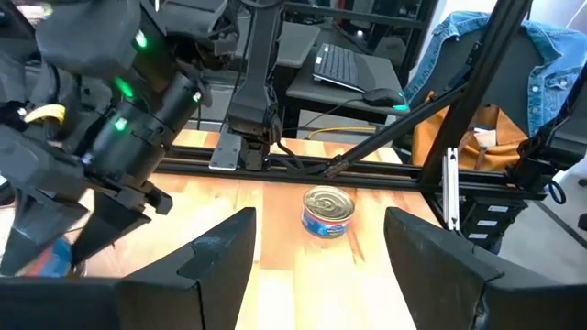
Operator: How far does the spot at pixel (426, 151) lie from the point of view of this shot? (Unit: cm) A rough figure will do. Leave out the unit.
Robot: 113
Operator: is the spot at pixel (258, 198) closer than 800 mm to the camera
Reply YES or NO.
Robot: YES
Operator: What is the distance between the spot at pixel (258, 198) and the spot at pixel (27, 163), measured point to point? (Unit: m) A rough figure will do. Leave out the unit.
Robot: 0.37
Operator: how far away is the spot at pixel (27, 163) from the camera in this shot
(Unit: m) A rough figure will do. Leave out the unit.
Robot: 0.18
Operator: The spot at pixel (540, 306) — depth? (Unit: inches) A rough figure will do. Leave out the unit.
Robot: 2
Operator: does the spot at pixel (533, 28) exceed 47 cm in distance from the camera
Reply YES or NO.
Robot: YES
